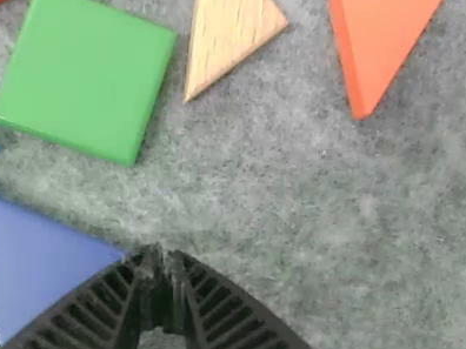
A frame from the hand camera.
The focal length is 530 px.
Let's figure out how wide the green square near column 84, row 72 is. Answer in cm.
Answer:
3.5 cm
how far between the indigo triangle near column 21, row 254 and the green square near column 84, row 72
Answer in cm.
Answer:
4.5 cm
